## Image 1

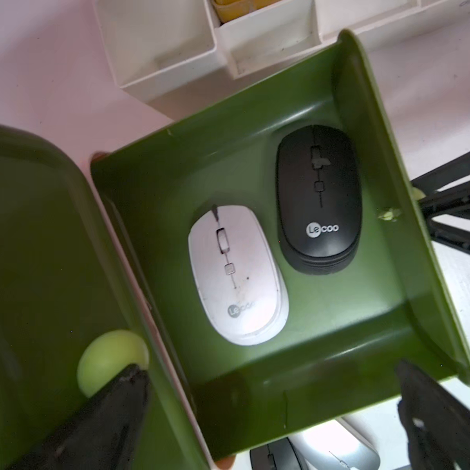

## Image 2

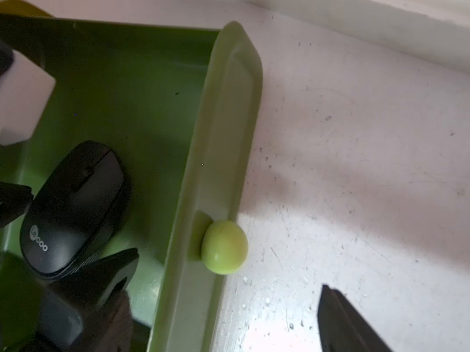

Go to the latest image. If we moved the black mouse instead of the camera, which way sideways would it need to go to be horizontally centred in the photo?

right

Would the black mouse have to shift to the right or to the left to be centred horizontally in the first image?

left

